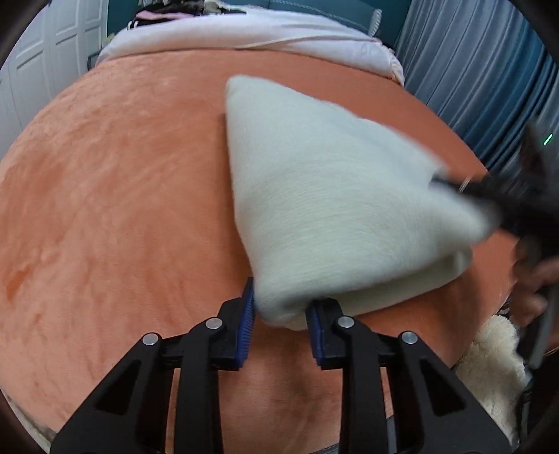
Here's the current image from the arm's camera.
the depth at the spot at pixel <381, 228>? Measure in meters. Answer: Close to 0.100 m.
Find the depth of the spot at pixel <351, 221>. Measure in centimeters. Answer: The depth is 10.1 cm.
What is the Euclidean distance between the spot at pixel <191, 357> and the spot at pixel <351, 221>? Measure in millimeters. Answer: Just about 90 mm.
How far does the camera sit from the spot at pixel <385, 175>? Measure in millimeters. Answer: That's 112 mm.
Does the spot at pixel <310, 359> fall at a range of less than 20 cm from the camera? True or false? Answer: true
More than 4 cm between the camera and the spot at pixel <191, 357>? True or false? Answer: true
